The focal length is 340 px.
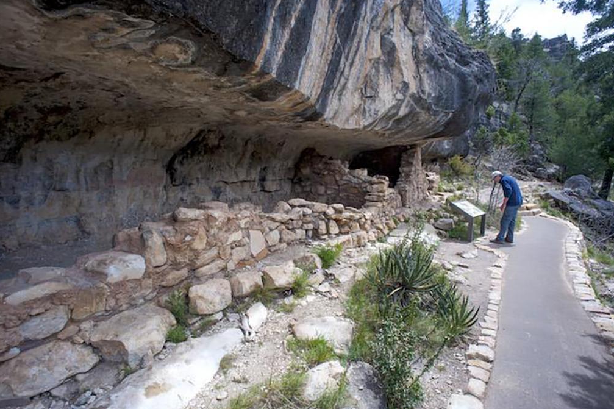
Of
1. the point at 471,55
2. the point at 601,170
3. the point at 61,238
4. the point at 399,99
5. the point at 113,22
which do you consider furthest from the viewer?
the point at 601,170

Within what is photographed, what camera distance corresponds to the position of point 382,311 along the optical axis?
3.00m

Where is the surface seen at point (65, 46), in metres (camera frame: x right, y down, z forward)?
(-1.42, -0.93, 2.01)

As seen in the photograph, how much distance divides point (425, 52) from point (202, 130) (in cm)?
355

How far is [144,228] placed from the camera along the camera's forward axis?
2.58 meters

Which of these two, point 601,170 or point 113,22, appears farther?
point 601,170

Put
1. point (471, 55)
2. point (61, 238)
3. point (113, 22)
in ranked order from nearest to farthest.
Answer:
point (113, 22), point (61, 238), point (471, 55)

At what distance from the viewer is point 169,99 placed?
328cm

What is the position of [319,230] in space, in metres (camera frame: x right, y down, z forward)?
(0.16, 0.33, 4.37)

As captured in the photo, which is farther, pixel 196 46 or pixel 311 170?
pixel 311 170

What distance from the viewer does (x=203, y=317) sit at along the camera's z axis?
2.68m

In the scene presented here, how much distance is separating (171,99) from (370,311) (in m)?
2.72

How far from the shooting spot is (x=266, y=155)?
6.51 m

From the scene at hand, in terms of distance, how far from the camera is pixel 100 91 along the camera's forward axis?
119 inches

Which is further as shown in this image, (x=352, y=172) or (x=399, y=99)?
(x=352, y=172)

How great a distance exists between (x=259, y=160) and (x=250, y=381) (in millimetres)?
4705

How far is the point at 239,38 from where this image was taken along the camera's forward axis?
2157 mm

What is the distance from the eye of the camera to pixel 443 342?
2617 millimetres

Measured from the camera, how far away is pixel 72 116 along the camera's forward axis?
354 centimetres

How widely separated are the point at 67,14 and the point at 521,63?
1031 inches

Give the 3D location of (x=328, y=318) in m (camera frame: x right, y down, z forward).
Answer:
(0.19, 0.97, 2.89)

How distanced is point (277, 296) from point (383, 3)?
11.2 feet

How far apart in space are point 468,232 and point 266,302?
4508 mm
